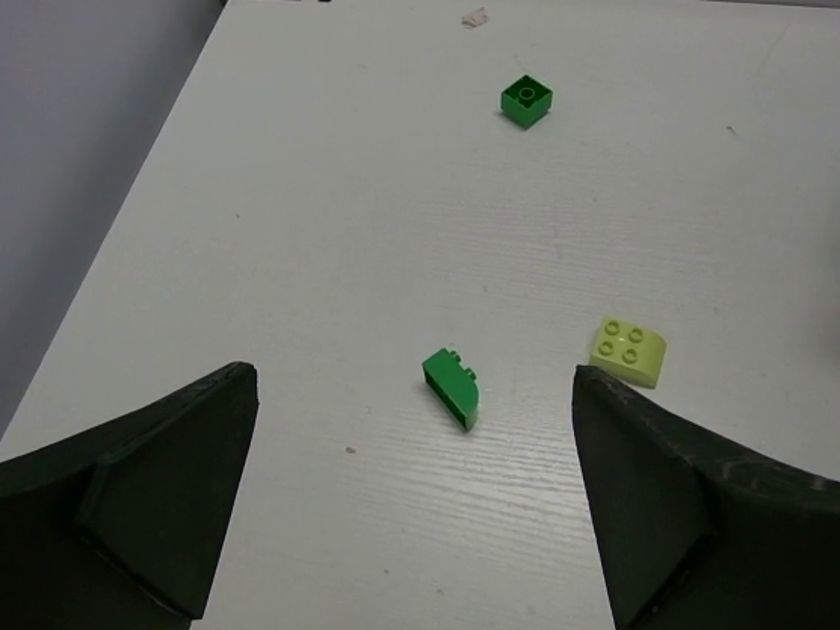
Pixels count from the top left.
Is it wrong to say the lime block at 629,351 isn't to the right of the green sloped brick at 455,386? Return JSON.
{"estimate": "yes"}
Which side of the image, left or right, is farther from the lime block at 629,351? Return JSON.
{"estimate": "left"}
